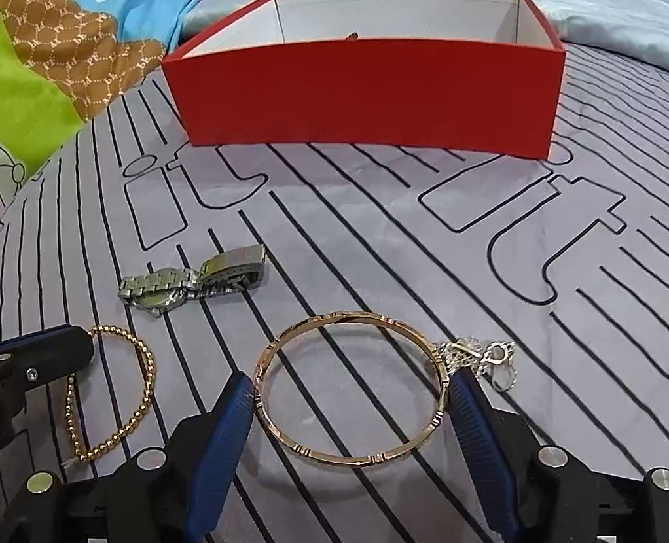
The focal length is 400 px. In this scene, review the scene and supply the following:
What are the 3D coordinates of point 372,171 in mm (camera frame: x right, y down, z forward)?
(20, -53, 209)

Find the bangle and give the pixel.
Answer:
(350, 386)

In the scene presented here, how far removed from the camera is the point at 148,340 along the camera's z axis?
0.17 meters

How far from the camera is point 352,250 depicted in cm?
17.8

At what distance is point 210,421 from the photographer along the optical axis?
0.304 ft

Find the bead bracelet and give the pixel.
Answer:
(121, 396)

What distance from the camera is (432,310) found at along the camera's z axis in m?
0.15

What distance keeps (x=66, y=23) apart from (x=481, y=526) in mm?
619

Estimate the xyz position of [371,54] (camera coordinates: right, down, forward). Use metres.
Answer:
(0.017, -0.106, 0.178)

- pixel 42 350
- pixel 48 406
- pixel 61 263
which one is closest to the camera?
pixel 42 350

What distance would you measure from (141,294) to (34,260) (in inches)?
4.61

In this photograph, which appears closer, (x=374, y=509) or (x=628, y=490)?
(x=628, y=490)

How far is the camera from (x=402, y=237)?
17.8cm

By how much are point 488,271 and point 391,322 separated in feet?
0.15

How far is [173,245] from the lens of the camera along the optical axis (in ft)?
0.65

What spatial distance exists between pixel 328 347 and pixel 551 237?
110mm

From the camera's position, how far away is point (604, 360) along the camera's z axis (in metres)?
0.12

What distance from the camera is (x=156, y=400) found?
14.6 centimetres

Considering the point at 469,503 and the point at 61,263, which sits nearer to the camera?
the point at 469,503
